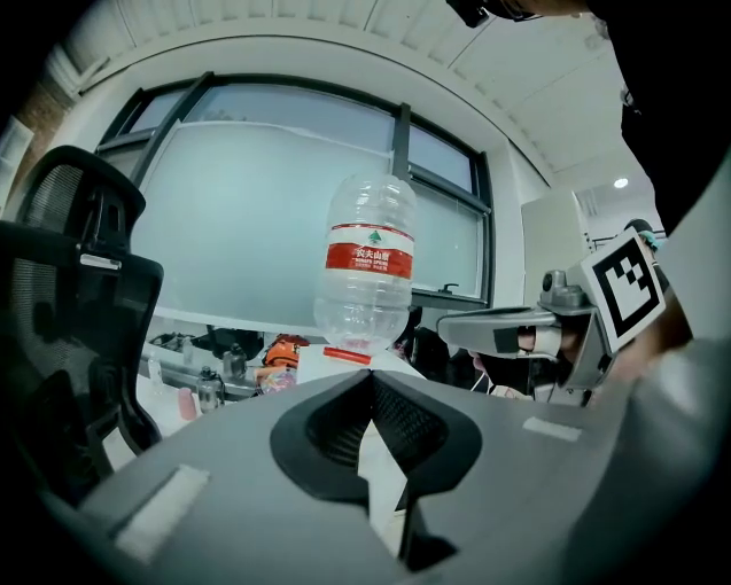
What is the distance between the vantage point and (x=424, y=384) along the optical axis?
0.294 ft

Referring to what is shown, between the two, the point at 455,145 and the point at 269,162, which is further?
the point at 455,145

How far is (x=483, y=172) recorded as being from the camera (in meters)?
1.227

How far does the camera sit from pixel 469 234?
3.922ft

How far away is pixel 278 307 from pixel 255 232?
400mm

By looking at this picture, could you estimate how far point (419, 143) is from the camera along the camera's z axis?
107.5cm

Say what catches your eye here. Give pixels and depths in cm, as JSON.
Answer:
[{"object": "bottle", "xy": [364, 275], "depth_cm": 33.1}]

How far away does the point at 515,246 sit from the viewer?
100.8cm

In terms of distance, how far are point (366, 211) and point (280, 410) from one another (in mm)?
352

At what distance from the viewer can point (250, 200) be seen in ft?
2.421

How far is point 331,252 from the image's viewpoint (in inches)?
14.12

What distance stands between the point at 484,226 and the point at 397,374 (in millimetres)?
1573

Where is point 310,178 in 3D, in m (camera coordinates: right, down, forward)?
(-0.304, -0.629, 0.827)

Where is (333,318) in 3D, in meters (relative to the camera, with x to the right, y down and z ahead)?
(-0.066, 0.054, 0.353)

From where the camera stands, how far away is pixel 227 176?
683mm

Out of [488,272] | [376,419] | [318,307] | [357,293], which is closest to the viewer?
[376,419]

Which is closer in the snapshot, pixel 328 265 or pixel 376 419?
pixel 376 419

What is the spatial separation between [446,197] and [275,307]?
131.8 cm
